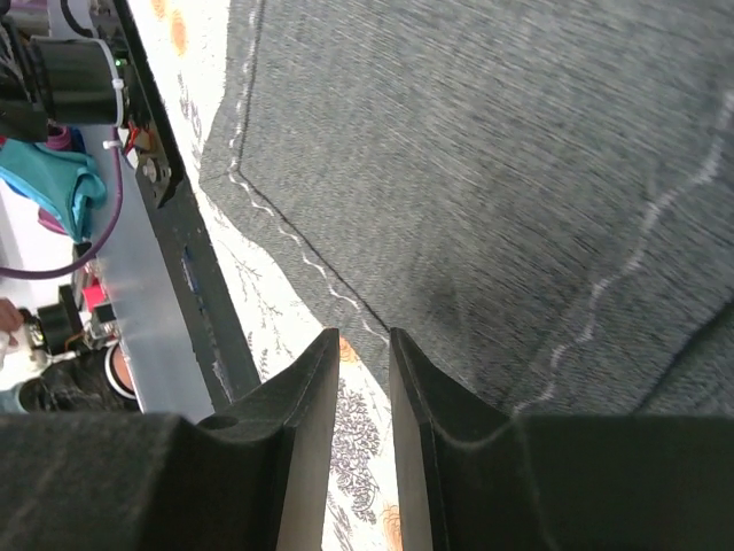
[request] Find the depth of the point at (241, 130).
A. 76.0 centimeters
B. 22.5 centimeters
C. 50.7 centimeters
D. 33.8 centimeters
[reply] B
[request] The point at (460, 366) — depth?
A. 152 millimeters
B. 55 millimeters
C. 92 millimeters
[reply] A
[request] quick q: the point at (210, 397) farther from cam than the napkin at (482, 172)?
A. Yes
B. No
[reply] A
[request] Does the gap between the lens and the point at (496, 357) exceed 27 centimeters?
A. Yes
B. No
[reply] B
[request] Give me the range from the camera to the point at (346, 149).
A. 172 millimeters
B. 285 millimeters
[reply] A
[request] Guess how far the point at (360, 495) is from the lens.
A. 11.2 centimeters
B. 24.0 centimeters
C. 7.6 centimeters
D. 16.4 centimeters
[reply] B
